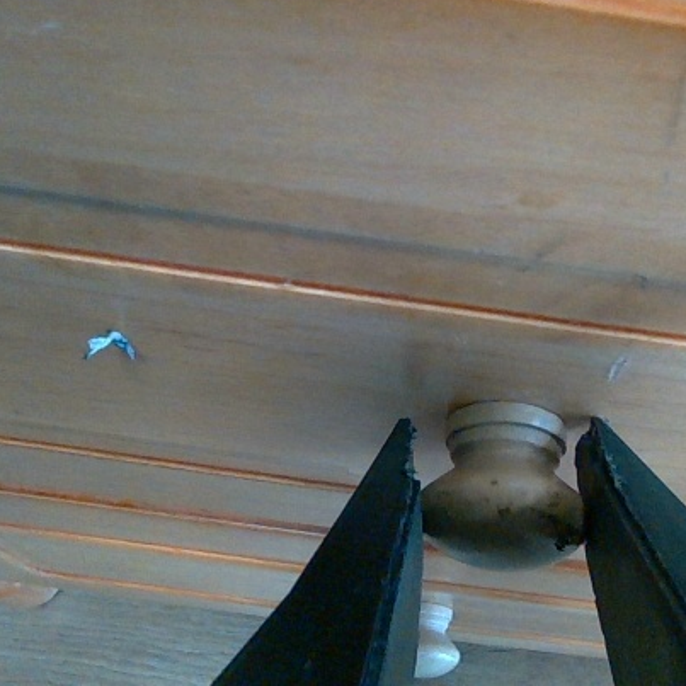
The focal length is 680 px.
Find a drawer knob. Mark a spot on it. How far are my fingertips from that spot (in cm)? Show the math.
Where the fingertips would meet: at (482, 437), depth: about 10.0 cm
Drawer knob: at (499, 494), depth: about 8.5 cm
Ahead = object depth - fingertip depth = 8.5 - 10.0 = -1.5 cm
Right of the fingertips: about 0.1 cm
Down from the fingertips: about 0.4 cm
Straight-line distance = sqrt(ahead^2 + right^2 + down^2) = sqrt((-1.5)^2 + 0.1^2 + 0.4^2) = 1.6 cm
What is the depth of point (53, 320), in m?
0.084
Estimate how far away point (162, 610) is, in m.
0.373
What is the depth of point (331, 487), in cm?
13.2
